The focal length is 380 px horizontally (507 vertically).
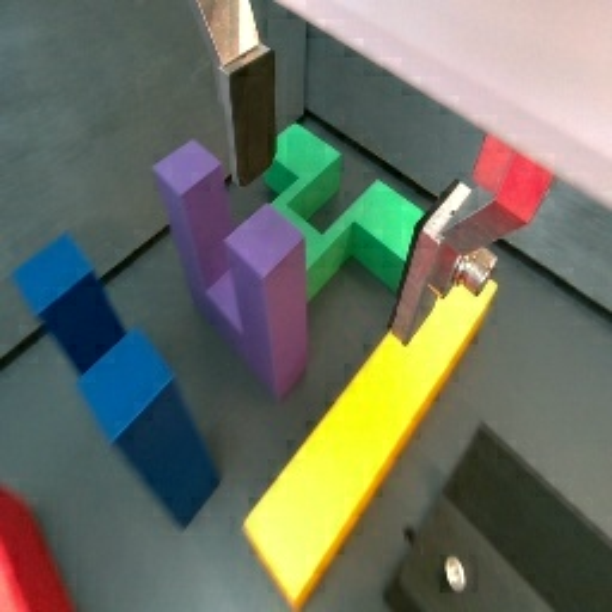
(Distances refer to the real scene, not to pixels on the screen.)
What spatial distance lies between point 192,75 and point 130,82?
57 millimetres

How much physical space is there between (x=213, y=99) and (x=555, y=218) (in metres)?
0.312

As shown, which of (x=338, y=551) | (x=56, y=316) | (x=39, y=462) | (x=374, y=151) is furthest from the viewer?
(x=374, y=151)

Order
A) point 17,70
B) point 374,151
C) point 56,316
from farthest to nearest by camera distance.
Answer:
1. point 374,151
2. point 17,70
3. point 56,316

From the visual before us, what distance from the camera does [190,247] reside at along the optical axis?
24.4 centimetres

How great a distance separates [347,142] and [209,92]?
0.481ft

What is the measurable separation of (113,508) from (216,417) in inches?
2.91

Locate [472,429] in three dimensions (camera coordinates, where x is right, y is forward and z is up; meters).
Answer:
(0.116, 0.248, -0.060)

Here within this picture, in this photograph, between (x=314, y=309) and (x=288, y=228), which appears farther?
(x=314, y=309)

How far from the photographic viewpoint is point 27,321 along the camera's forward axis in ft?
0.926

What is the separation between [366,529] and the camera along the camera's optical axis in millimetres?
220

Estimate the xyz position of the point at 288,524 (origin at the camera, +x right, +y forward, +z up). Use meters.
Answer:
(-0.005, 0.188, -0.082)

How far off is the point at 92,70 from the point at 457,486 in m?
0.356

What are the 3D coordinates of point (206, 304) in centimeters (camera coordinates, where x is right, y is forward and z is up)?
(-6.8, 27.6, 0.2)

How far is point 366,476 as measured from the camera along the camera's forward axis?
19.8 cm

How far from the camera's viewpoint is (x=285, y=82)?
38.4 centimetres

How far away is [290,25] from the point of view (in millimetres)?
376

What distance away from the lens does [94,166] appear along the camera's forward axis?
1.002 ft

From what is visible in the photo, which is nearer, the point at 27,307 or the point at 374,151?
the point at 27,307

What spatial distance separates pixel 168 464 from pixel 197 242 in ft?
0.344

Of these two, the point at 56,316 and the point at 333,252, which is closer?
the point at 56,316

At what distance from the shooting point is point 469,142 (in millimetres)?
328

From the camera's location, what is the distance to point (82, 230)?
0.988 feet
